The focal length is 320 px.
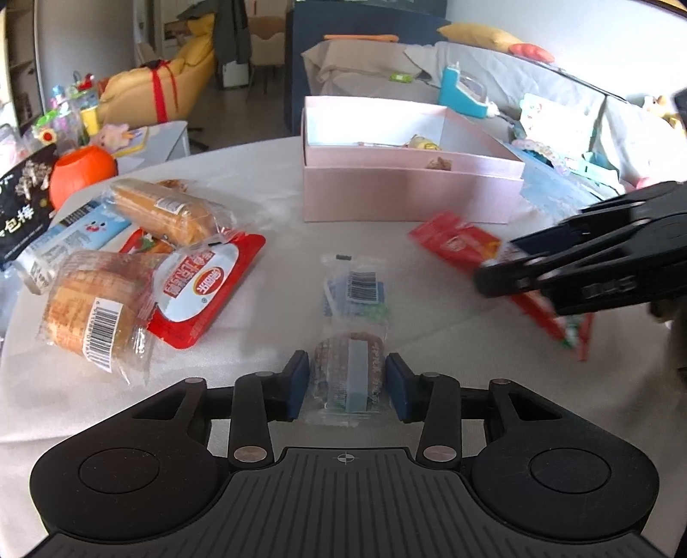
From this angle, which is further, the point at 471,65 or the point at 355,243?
the point at 471,65

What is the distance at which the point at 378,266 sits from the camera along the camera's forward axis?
0.230m

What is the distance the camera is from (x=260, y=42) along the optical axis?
2.218 metres

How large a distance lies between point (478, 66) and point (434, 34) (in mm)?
575

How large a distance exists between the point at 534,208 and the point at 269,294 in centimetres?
30.8

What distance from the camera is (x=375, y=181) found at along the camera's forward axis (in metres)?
0.247

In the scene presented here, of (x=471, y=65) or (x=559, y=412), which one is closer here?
(x=559, y=412)

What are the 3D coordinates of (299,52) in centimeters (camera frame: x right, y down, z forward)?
(-25.4, -131.7, 147.8)

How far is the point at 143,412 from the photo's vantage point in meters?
0.071

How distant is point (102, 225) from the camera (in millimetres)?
237

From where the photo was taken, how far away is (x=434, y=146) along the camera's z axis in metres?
0.309

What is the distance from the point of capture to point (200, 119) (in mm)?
2243

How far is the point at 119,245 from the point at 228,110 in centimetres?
278.2

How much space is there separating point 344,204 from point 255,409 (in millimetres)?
207

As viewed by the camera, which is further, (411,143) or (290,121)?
(290,121)

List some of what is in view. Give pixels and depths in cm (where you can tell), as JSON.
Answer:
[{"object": "white tablecloth", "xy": [279, 180], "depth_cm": 31.9}, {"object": "clear-wrapped cookie packet", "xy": [349, 365]}]

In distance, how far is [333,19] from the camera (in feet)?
4.416

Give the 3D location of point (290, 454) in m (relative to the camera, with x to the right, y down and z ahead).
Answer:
(-0.011, 0.036, 0.060)
